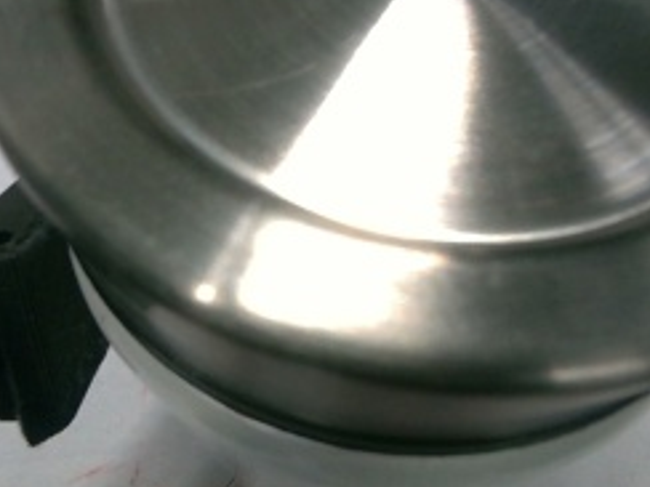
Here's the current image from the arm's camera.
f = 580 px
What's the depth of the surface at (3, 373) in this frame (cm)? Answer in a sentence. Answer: The surface at (3, 373) appears at a camera distance of 7.9 cm.
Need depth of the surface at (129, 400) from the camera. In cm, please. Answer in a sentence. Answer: The distance between the lens and the surface at (129, 400) is 13.0 cm.
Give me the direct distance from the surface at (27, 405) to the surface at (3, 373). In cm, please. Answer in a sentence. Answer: A string stretched from the surface at (27, 405) to the surface at (3, 373) would measure 0.5 cm.
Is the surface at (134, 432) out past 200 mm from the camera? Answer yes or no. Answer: No.
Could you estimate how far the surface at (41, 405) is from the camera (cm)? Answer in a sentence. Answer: From the viewpoint of this photo, the surface at (41, 405) is 8.1 cm away.
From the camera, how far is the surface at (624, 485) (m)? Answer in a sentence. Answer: Along the camera's viewing axis, the surface at (624, 485) is 0.125 m out.
